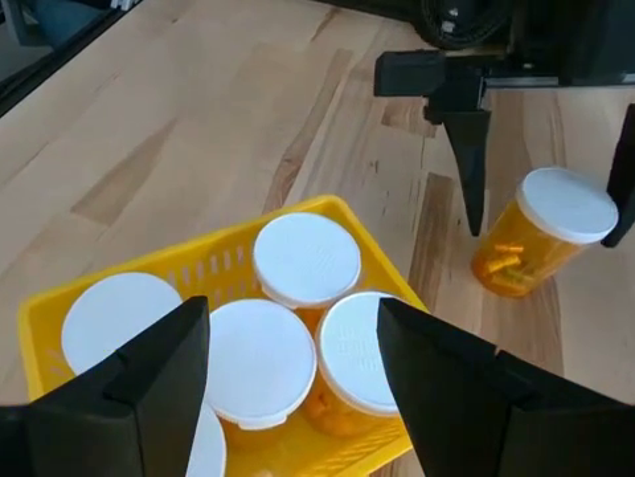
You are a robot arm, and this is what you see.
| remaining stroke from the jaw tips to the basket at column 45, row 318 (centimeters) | 5.3 |
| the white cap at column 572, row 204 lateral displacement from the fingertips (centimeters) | right 14.3 |
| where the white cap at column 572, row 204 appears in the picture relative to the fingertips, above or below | above |
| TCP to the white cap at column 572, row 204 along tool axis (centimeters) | 10.8 |
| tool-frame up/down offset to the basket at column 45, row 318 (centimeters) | down 3.4 |
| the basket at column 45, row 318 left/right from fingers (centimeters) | left 9.6 |
